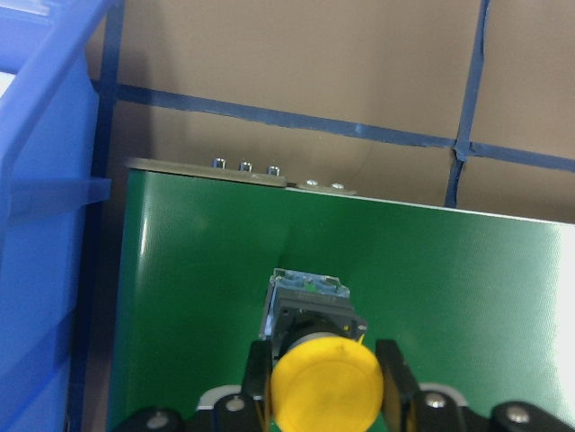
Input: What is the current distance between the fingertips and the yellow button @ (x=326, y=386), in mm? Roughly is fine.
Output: 34 mm.
